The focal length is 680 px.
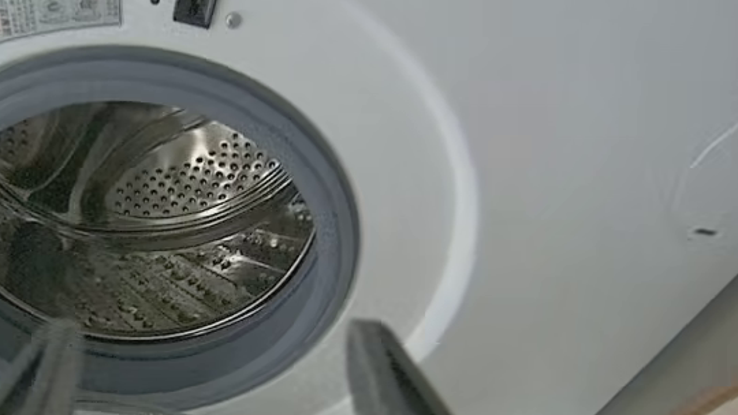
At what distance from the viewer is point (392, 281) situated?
53.3 centimetres

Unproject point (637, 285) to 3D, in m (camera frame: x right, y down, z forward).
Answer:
(0.199, 0.062, 0.576)

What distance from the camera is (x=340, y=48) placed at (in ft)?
1.34

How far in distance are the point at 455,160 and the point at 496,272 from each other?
0.10 meters

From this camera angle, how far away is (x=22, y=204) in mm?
769

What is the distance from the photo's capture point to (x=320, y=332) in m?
0.55

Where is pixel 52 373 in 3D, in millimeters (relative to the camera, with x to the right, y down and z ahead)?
(-45, 23, 89)

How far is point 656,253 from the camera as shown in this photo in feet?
1.82

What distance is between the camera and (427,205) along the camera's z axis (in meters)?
0.49

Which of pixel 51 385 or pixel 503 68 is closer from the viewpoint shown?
pixel 51 385

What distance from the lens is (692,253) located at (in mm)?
564

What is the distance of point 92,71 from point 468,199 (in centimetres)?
25.6

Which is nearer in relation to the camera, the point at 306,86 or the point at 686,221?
the point at 306,86

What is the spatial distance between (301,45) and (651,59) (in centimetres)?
20.1

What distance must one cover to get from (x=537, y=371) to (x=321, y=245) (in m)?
0.24

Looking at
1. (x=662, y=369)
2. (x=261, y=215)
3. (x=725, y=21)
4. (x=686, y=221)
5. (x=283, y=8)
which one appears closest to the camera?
(x=283, y=8)

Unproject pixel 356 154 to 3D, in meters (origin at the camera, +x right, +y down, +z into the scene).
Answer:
(-0.011, -0.034, 0.459)

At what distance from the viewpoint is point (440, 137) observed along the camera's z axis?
46.3cm

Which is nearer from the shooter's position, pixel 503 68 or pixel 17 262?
pixel 503 68

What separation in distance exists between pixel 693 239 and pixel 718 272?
0.05 m

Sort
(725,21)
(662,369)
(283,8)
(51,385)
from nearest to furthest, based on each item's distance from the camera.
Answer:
(51,385), (283,8), (725,21), (662,369)

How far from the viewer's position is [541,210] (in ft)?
1.65

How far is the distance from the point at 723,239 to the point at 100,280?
1.883 feet
